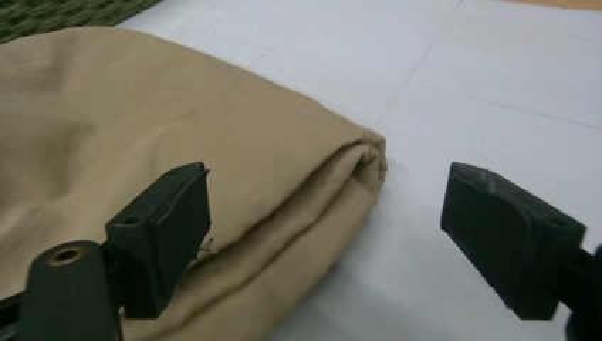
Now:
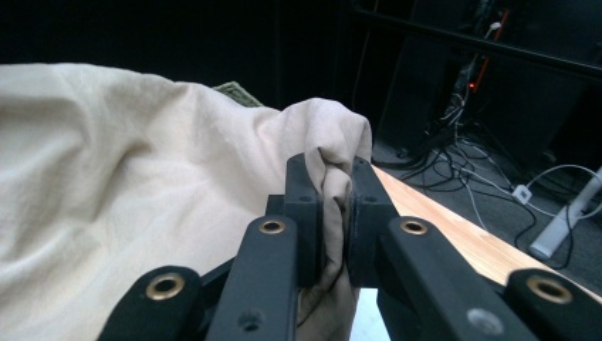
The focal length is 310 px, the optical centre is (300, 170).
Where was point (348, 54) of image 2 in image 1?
out of view
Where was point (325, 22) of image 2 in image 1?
out of view
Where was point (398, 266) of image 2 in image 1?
on the gripper
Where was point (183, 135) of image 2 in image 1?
out of view
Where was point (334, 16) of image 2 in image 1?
out of view
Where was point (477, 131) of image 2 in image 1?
out of view
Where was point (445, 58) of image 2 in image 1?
out of view
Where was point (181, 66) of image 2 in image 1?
out of view
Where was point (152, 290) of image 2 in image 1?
on the gripper
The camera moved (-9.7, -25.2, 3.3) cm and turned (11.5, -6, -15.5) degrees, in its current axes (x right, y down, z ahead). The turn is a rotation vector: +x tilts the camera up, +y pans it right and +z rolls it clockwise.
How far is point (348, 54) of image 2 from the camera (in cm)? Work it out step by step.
Same point in image 1: out of view, so can't triangulate
Estimated depth ≈ 131.8 cm
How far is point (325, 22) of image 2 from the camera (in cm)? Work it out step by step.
Same point in image 1: out of view, so can't triangulate
Estimated depth ≈ 130.5 cm
